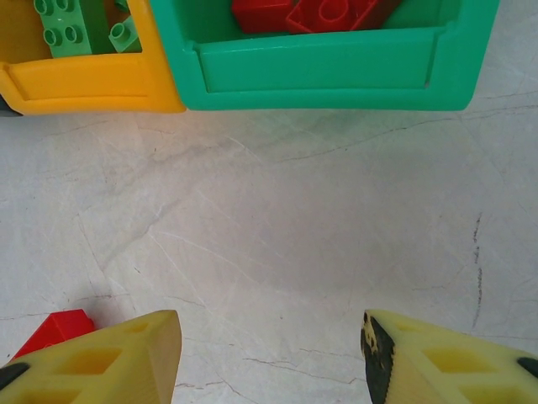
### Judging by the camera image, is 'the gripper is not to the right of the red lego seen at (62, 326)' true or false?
false

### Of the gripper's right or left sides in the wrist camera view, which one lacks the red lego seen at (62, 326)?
right

